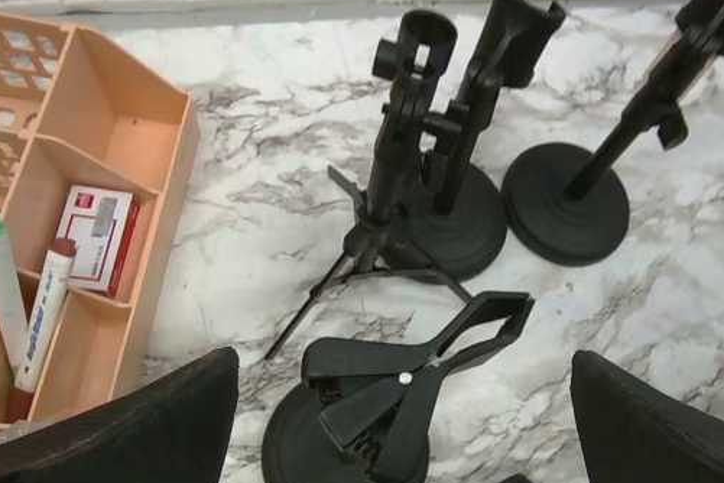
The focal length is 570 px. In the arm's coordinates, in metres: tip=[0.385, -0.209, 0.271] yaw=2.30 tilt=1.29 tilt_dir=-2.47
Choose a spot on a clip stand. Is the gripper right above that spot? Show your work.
Clip stand: pixel (346, 437)
Going straight down, the gripper lands at: (388, 389)
Offset right in the picture ≈ -0.011 m
Offset up in the picture ≈ -0.014 m
Picture right, in the arm's axes = (cos(yaw), sin(yaw)) = (cos(2.30), sin(2.30)) = (-0.666, 0.746)
Picture up, in the arm's axes = (-sin(yaw), cos(yaw)) = (-0.746, -0.666)
Move = offset right × picture right + offset up × picture up = -0.011 × (-0.666, 0.746) + (-0.014) × (-0.746, -0.666) = (0.018, 0.001) m
New position = tip + move = (0.385, -0.209) + (0.018, 0.001) = (0.403, -0.208) m
Length of the move = √(0.018² + 0.001²) = 0.018 m
Lined up (within 0.02 m)? 0.018 < 0.02, so yes
